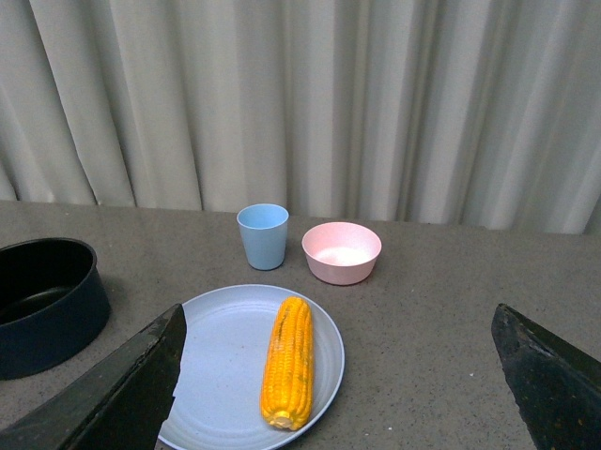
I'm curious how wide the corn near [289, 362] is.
Approx. 49 mm.
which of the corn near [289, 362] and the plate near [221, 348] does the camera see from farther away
The plate.
